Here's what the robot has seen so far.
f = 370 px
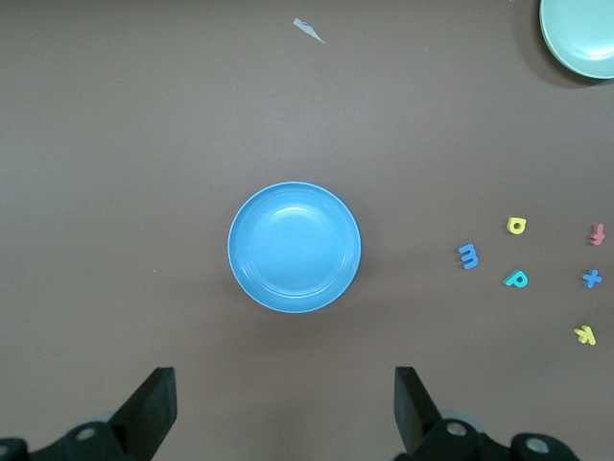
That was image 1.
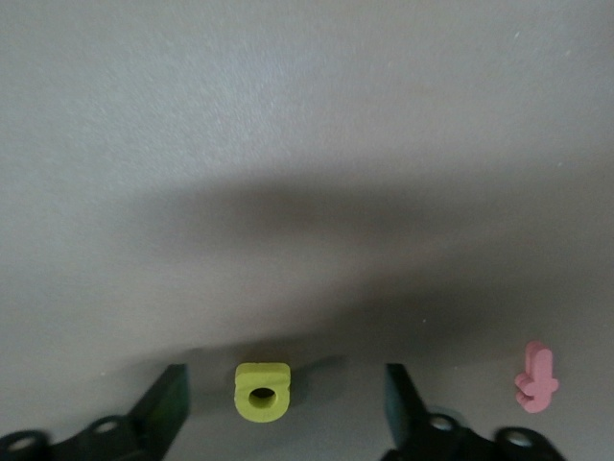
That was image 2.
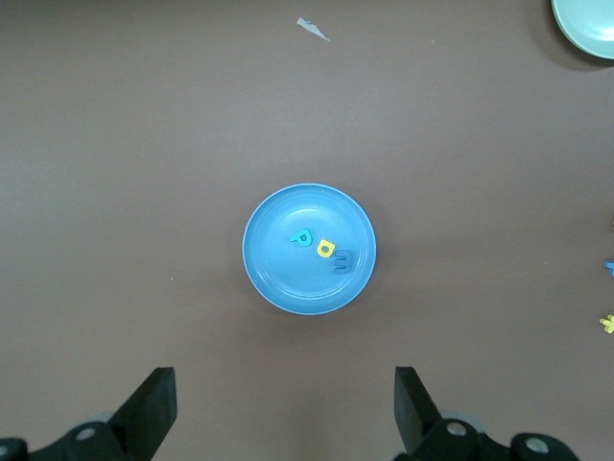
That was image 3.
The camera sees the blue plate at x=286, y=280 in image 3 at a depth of 57.3 cm.
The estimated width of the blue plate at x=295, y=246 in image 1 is 19.8 cm.
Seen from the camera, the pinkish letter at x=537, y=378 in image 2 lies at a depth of 17.6 cm.
